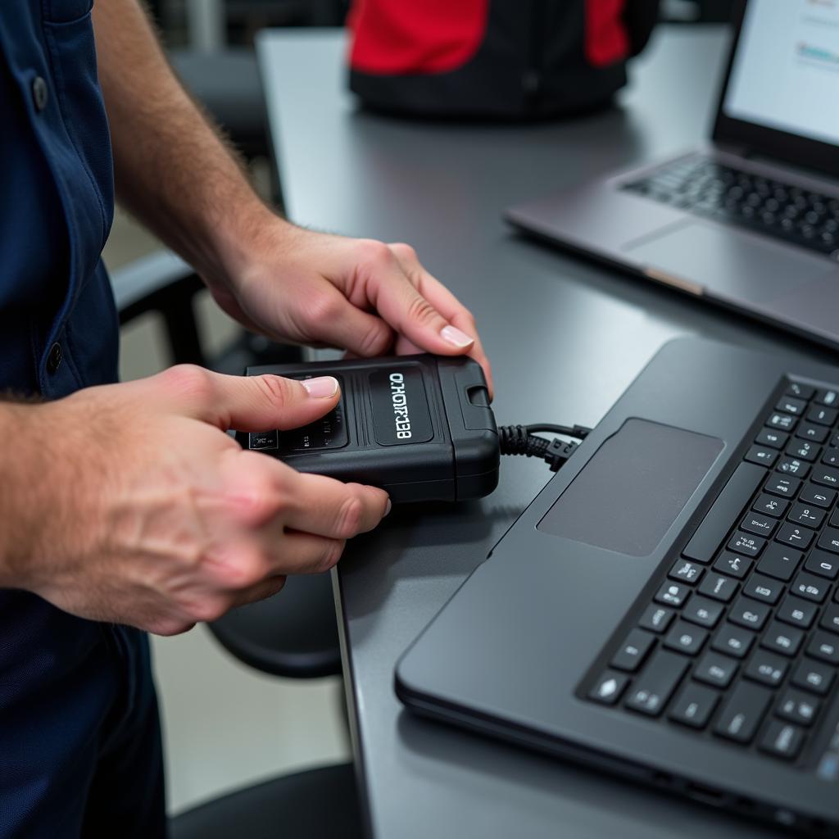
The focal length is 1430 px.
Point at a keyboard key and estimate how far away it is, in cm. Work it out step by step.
Position in the image: (724, 513)
Edges: (692, 559), (756, 465)
Size in the image = sqrt((756 - 692)^2 + (559 - 465)^2) = 114 px
Real size: about 5.2 cm
Distance from the camera = focal length * real size / size in the image = 1430 * 5.2 / 114 = 65.2 cm
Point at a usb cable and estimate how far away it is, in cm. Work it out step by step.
Position in the image: (540, 444)
Edges: (498, 441), (584, 439)
Size in the image = sqrt((584 - 498)^2 + (441 - 439)^2) = 86 px
Real size: about 4.3 cm
Distance from the camera = focal length * real size / size in the image = 1430 * 4.3 / 86 = 71.5 cm
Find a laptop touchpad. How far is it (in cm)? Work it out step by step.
Position in the image: (727, 260)
Edges: (627, 244), (833, 269)
Size in the image = sqrt((833 - 627)^2 + (269 - 244)^2) = 208 px
Real size: about 13.1 cm
Distance from the camera = focal length * real size / size in the image = 1430 * 13.1 / 208 = 90.1 cm
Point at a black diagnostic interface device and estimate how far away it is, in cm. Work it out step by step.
Position in the image: (395, 428)
Edges: (239, 433), (496, 435)
Size in the image = sqrt((496 - 239)^2 + (435 - 433)^2) = 257 px
Real size: about 12.3 cm
Distance from the camera = focal length * real size / size in the image = 1430 * 12.3 / 257 = 68.4 cm
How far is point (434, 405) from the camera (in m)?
0.698
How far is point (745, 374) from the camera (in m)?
0.753
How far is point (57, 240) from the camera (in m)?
0.693
